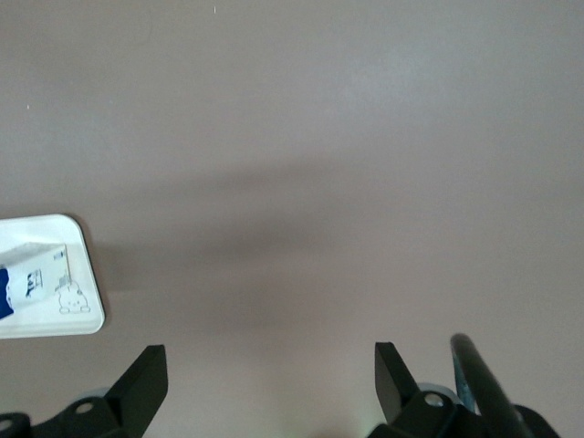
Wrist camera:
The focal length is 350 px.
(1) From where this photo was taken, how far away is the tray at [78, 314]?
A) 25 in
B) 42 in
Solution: A
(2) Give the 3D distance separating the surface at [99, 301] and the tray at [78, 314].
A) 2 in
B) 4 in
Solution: A
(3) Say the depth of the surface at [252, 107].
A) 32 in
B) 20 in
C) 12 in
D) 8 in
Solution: B
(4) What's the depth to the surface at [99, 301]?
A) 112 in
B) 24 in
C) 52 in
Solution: B
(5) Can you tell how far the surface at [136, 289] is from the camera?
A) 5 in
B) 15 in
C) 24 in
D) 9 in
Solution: C
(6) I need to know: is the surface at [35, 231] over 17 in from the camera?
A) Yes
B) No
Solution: A
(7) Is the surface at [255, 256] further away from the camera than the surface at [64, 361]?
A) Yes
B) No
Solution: B
